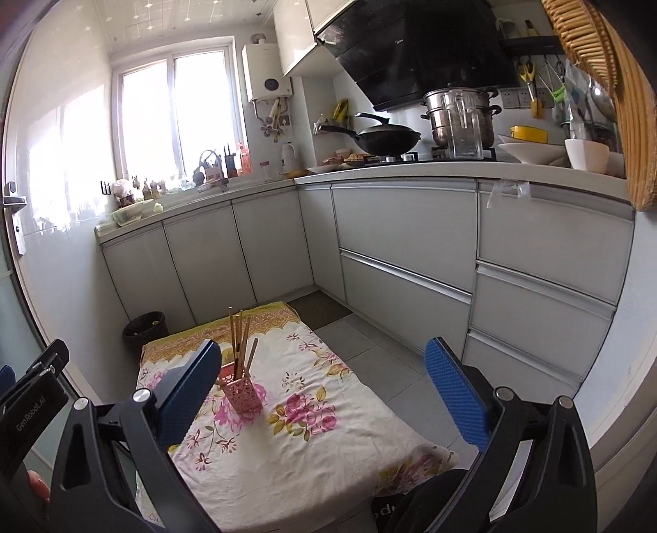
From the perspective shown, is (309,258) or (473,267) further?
(309,258)

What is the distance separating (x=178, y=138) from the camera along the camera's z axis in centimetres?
153.9

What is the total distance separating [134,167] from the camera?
1.427 meters

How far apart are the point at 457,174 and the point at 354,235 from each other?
59.9cm

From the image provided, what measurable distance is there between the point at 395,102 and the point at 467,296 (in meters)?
1.125

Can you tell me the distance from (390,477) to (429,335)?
601 mm

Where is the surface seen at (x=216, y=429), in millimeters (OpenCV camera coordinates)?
(-248, 366, 461)

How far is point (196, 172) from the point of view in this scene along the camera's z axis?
1.639 m

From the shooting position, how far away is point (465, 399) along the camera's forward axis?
7.1 centimetres

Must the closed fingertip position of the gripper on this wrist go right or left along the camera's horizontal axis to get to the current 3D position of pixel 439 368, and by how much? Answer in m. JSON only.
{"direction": "right", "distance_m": 0.048}

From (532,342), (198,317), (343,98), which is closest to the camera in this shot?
(532,342)

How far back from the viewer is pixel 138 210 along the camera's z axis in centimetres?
119.6

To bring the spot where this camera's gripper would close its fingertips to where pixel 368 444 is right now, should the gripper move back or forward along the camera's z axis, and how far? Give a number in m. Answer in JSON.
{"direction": "forward", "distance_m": 0.266}

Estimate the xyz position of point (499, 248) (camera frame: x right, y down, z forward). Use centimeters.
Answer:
(44.0, -5.6, 52.4)

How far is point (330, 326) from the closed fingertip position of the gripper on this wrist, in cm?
125.0

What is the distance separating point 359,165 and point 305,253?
648mm

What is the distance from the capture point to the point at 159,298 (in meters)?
1.203

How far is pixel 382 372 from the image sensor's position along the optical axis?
0.970m

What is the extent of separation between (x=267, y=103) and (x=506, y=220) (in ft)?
6.202

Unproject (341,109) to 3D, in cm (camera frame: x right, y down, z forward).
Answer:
(12.7, -116.4, 155.5)

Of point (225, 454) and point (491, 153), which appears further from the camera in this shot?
point (491, 153)

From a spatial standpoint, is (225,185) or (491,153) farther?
(225,185)

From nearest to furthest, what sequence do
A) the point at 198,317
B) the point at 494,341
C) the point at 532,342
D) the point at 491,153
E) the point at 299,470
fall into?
the point at 299,470, the point at 532,342, the point at 494,341, the point at 491,153, the point at 198,317

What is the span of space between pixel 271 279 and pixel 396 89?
1340 millimetres

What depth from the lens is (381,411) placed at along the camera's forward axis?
0.465 m

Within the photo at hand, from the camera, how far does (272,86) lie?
151.6 cm

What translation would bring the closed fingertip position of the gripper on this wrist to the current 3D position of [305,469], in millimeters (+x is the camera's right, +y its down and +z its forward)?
(-36, 331, 231)
